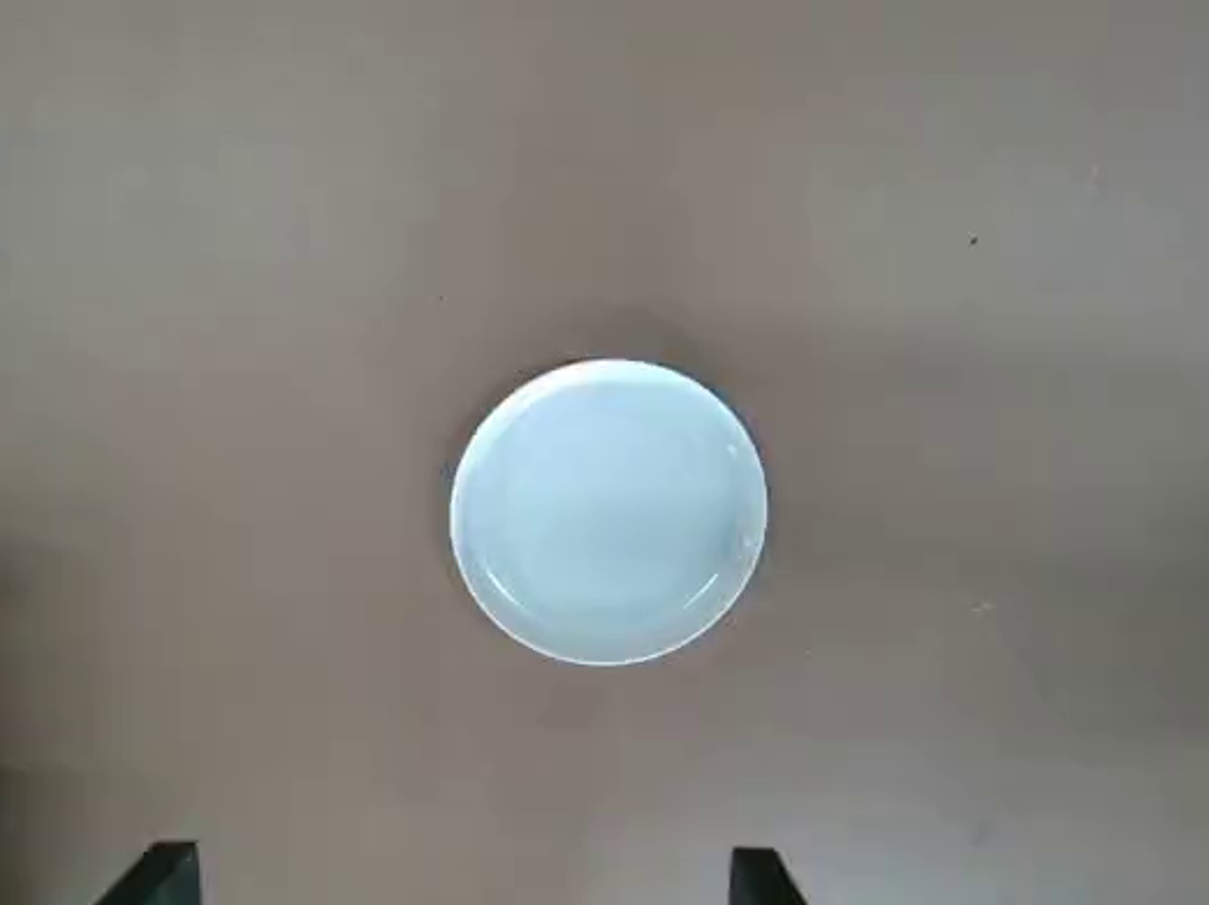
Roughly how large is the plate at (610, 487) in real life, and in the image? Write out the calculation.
Actual size: about 18.7 cm
Edges: (450, 512), (765, 512)
Size in the image = 765 - 450 = 315 px
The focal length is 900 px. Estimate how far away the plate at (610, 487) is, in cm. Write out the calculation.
Depth = focal length * actual size / size in the image = 900 * 18.7 / 315 = 53.4 cm
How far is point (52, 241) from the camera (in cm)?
49.3
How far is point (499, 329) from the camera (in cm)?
51.3
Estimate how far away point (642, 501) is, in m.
0.540
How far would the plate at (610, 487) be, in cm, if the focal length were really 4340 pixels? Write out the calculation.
Depth = focal length * actual size / size in the image = 4340 * 18.7 / 315 = 257.6 cm
